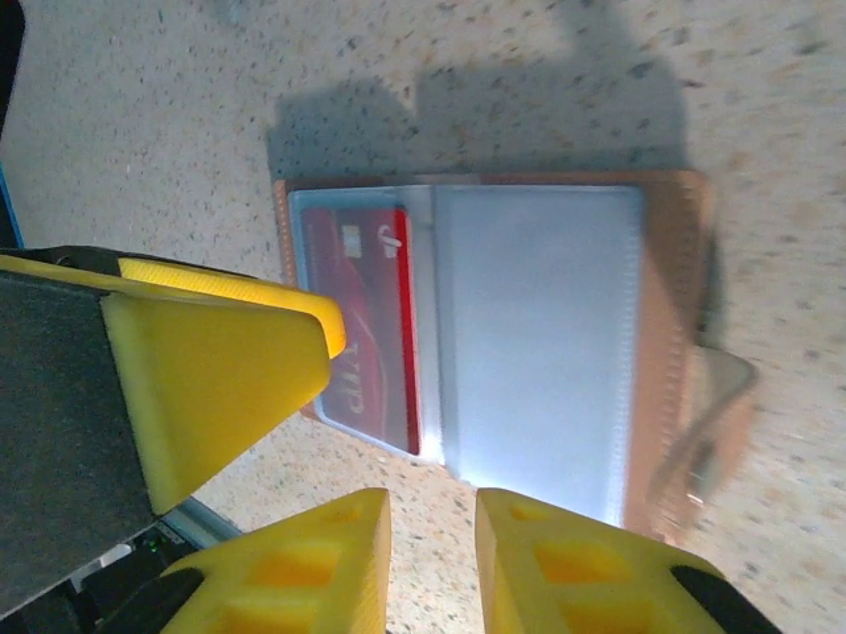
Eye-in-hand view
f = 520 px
**The red card at (377, 304): which way does the card holder at (529, 357) have to move to get there, right or left? Answer in JSON.**
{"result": "left"}

**Would the gripper's fingertips pass the red card at (377, 304) on a forward move of 6.8 centimetres? Answer in JSON.**
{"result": false}

